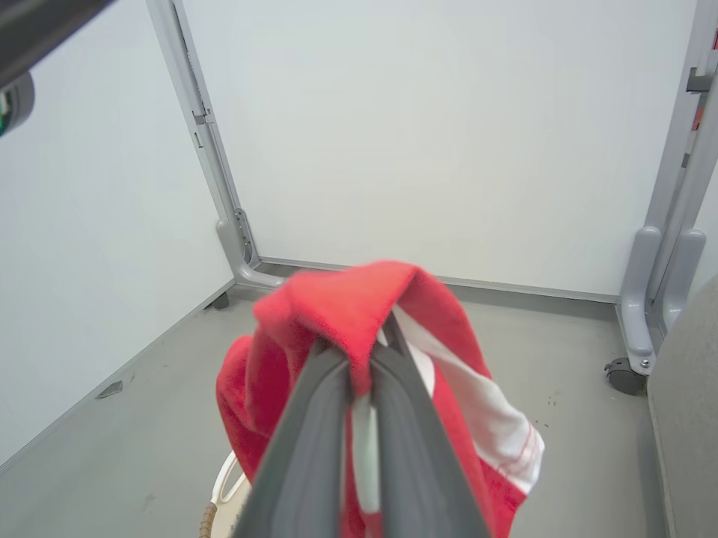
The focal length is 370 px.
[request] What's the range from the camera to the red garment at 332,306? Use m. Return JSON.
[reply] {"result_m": 0.091}
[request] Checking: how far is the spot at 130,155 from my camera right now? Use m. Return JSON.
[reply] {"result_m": 0.698}
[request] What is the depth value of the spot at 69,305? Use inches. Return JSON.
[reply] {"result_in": 24.9}
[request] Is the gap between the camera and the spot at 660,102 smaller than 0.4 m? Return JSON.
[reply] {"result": false}
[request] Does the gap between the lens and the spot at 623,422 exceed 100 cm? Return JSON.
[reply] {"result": false}
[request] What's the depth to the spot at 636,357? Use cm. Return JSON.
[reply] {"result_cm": 63.1}
